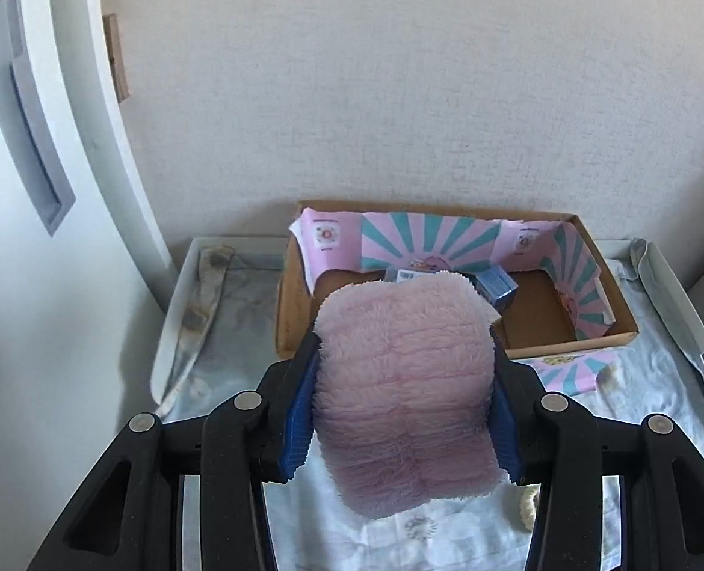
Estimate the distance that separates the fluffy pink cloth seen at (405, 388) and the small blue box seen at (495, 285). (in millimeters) 336 mm.
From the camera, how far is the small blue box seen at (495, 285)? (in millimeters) 397 mm.
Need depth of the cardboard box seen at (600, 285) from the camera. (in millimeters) 331 mm.
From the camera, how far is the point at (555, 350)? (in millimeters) 278 mm.
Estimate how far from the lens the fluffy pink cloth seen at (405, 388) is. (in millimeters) 96 mm.
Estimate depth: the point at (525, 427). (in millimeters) 69 mm.
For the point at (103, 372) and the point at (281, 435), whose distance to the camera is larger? The point at (103, 372).
